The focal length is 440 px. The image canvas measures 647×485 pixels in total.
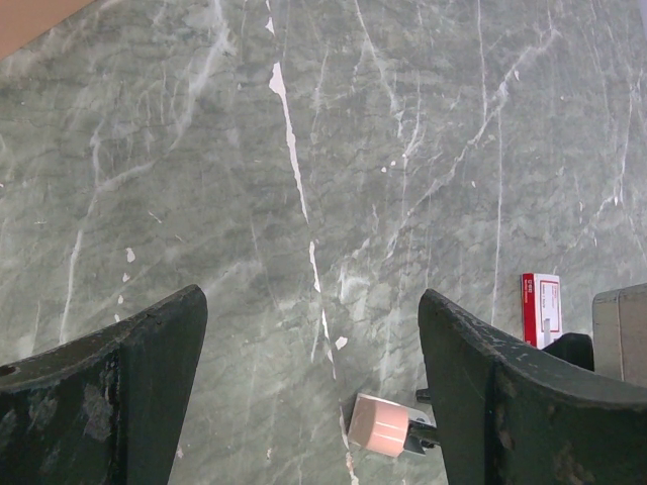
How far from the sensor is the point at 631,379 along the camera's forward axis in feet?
0.403

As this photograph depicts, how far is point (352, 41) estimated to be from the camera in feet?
1.005

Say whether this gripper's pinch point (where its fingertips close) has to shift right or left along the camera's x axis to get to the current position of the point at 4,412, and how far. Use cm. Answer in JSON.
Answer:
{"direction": "left", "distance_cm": 3.8}

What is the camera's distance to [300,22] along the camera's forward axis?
11.24 inches

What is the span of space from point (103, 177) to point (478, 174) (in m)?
0.278

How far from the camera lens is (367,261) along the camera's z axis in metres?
0.284

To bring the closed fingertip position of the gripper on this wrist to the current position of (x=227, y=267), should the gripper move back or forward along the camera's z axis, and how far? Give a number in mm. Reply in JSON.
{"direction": "forward", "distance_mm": 85}

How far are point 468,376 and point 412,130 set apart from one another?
0.257 metres

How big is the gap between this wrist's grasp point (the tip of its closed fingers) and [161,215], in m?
0.110

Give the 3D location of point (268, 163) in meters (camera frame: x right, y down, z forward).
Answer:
(-0.032, -0.047, 0.257)

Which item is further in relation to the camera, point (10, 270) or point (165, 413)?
point (10, 270)

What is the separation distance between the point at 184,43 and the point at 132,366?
20.3 cm

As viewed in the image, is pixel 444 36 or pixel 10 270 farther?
pixel 444 36

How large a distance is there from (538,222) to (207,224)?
0.304 meters

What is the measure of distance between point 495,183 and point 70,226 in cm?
31.5

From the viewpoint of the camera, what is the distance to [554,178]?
0.418 metres

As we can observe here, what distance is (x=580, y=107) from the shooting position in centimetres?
46.9

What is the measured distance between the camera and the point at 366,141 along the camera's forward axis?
0.981ft

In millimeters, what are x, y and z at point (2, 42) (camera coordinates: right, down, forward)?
(-136, -84, 184)

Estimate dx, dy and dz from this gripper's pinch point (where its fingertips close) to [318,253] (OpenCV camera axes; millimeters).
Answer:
(2, -12, 116)

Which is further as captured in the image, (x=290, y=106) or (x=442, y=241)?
(x=442, y=241)

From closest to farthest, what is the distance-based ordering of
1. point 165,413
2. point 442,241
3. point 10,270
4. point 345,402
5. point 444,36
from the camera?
1. point 165,413
2. point 10,270
3. point 345,402
4. point 442,241
5. point 444,36

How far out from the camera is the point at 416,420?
0.879 feet

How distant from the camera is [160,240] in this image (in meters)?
0.218

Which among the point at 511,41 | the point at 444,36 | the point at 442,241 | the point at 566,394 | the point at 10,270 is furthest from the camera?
the point at 511,41

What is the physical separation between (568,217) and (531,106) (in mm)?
114

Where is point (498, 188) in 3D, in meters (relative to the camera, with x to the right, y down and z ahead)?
(0.150, -0.046, 0.370)
